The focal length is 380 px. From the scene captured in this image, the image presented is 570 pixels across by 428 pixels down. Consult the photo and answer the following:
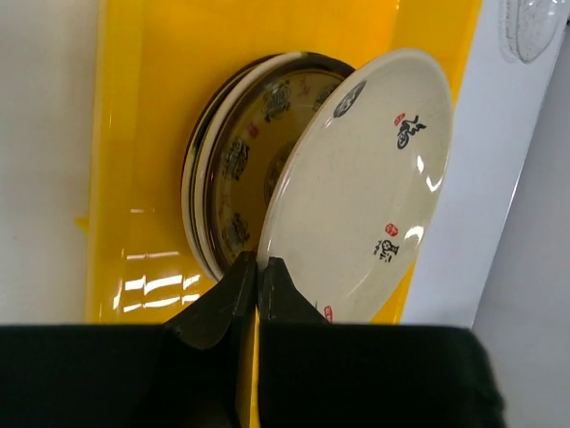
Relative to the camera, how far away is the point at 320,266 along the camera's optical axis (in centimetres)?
18.8

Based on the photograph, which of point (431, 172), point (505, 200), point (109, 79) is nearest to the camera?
point (109, 79)

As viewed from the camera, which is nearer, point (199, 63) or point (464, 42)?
point (199, 63)

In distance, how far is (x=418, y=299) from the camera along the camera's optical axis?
486mm

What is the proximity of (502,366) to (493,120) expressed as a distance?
0.49m

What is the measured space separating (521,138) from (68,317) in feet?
2.06

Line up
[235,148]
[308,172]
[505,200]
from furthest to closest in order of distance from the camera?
[505,200] > [235,148] > [308,172]

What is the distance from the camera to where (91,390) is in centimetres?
3.0

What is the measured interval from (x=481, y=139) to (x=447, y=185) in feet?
0.28

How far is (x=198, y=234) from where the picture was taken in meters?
0.19

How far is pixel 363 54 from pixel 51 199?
234mm

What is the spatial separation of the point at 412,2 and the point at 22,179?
0.29 metres

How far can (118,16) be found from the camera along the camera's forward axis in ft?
0.40

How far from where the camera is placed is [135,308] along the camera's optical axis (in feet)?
0.71

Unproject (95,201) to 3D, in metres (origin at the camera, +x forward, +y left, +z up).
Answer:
(0.137, 0.070, 0.004)

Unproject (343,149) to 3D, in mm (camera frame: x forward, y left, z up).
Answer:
(165, -25, 28)

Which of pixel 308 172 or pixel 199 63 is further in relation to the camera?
pixel 199 63

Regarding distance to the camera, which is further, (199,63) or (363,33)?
(363,33)

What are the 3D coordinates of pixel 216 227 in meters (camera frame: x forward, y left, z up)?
(0.194, 0.035, -0.007)

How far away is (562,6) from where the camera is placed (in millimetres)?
545

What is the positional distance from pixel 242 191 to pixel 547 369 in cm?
72.9

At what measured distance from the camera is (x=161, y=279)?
22.4cm

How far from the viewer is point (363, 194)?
0.19 m
